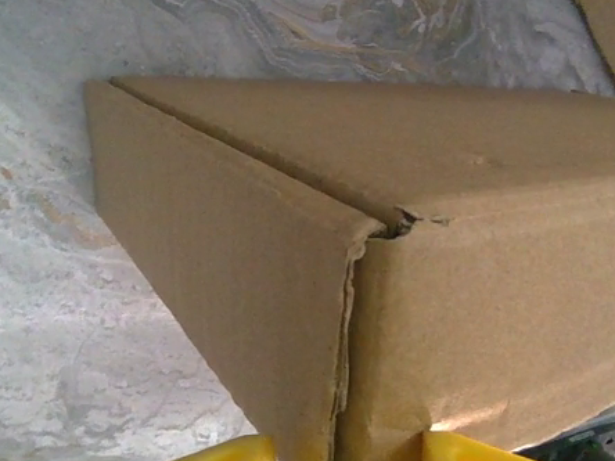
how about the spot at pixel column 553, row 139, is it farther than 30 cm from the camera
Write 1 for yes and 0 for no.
0
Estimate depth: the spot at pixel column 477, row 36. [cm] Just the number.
28.3
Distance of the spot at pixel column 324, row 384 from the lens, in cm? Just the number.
8.2
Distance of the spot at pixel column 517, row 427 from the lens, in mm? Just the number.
107
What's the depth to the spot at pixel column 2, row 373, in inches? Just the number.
8.2
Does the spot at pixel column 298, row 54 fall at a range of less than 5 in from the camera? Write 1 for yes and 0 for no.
0
